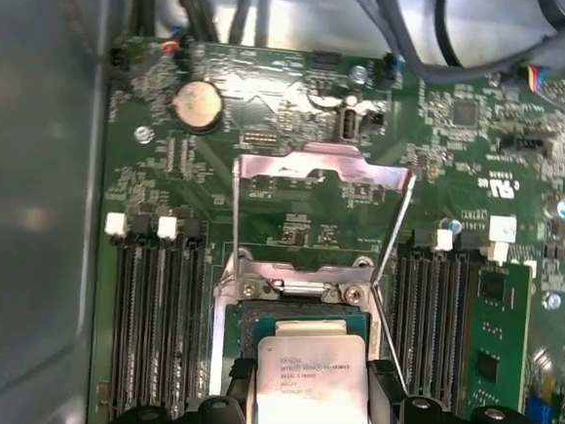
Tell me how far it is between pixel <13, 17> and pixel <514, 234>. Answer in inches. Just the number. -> 8.3
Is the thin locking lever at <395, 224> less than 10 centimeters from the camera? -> No
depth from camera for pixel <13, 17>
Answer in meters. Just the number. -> 0.112
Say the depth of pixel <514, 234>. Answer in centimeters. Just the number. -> 18.1
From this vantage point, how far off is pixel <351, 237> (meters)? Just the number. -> 0.176
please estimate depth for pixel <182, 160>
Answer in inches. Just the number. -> 6.8
